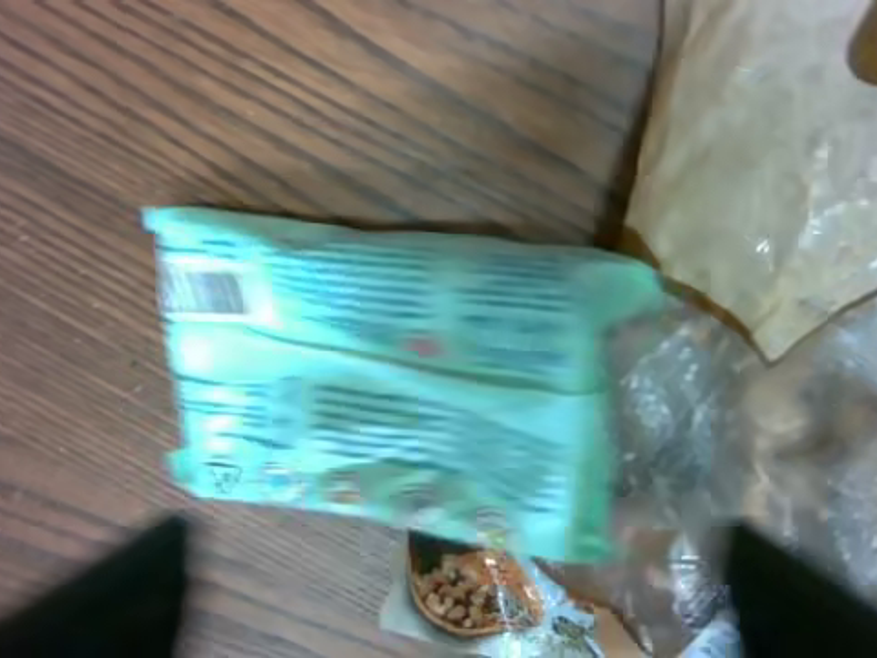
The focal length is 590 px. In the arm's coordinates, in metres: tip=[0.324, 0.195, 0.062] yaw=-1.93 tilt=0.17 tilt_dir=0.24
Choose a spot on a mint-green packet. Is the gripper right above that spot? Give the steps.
Mint-green packet: pixel (390, 355)
Where the gripper would land: (489, 432)
Offset right in the image ≈ -0.022 m
Offset up in the image ≈ 0.017 m
Image right, in the arm's axes = (cos(yaw), sin(yaw)) = (cos(-1.93), sin(-1.93)) = (-0.352, -0.936)
Image up, in the arm's axes = (-sin(yaw), cos(yaw)) = (0.936, -0.352)
Move = offset right × image right + offset up × image up = -0.022 × (-0.352, -0.936) + 0.017 × (0.936, -0.352) = (0.024, 0.015) m
New position = tip + move = (0.324, 0.195) + (0.024, 0.015) = (0.348, 0.210) m
Length of the move = √(0.024² + 0.015²) = 0.028 m
Lined up (within 0.02 m)? 0.028 ≥ 0.02, so no
